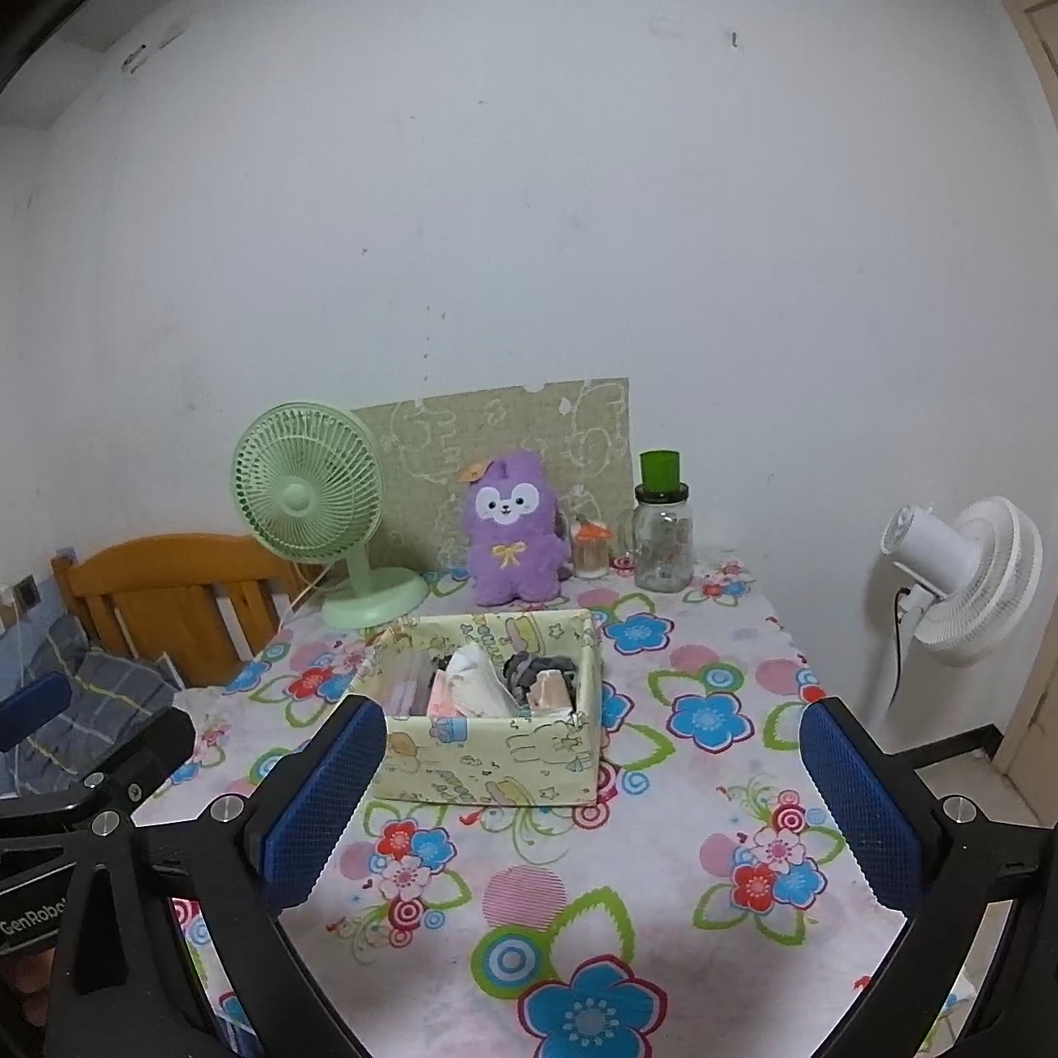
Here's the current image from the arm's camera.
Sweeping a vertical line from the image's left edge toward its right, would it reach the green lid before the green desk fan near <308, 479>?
no
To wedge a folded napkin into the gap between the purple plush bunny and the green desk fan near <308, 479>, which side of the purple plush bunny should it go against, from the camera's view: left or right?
left
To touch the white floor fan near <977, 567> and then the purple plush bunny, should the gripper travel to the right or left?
left
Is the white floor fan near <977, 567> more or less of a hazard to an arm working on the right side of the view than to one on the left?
more
